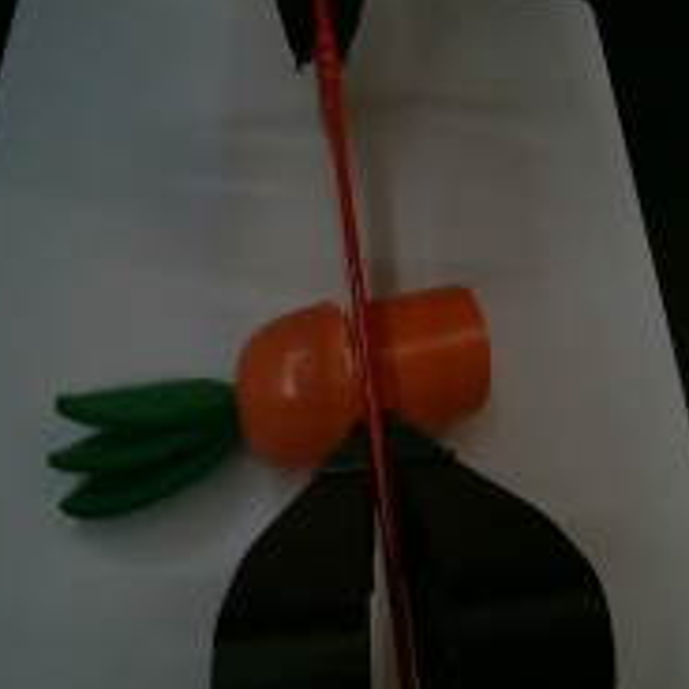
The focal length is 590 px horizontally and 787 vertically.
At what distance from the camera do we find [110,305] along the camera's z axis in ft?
0.707

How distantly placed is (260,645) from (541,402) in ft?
0.567

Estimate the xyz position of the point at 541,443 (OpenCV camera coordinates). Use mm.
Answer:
(73, 28, 215)

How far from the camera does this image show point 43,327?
210mm

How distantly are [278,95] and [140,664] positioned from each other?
17.9cm

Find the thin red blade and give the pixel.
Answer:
[350, 207]

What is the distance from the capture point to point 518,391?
221 millimetres

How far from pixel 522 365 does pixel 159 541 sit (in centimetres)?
14.0

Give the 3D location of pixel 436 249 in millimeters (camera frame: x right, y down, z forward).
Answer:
(38, -29, 241)

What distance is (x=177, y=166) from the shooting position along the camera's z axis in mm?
241

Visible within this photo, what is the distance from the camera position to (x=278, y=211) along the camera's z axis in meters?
0.239

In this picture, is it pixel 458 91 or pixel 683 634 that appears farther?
pixel 458 91

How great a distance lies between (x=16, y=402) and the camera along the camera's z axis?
0.654 ft

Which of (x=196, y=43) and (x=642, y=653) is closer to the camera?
(x=642, y=653)

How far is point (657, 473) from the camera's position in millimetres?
216

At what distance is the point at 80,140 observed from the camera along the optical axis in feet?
0.789

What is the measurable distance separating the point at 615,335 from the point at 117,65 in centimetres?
22.7
